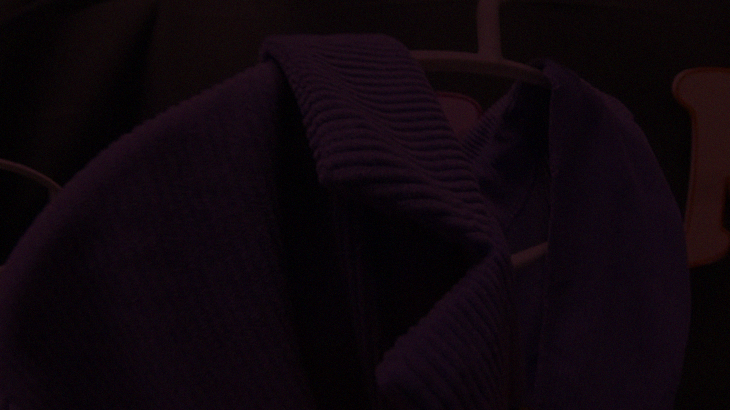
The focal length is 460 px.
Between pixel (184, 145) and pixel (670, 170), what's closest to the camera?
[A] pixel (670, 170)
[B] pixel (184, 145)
[B]
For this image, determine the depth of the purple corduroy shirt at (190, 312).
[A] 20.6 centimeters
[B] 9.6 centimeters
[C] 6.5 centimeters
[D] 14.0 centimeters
[B]
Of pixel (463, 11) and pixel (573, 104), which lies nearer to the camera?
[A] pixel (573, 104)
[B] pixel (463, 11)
[A]
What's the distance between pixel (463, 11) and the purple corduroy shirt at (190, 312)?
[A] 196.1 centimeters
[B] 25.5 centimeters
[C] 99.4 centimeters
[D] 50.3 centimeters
[D]
